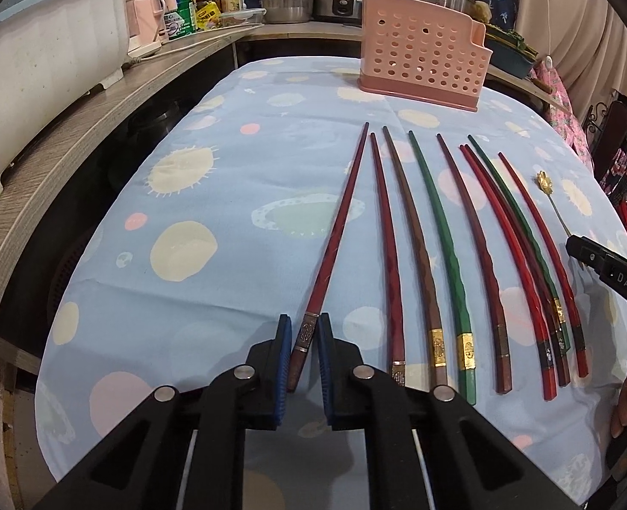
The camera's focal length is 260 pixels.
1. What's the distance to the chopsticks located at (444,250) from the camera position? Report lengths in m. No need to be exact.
0.15 m
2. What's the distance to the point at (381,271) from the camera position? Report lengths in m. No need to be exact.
0.15 m
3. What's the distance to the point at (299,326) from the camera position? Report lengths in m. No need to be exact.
0.13 m
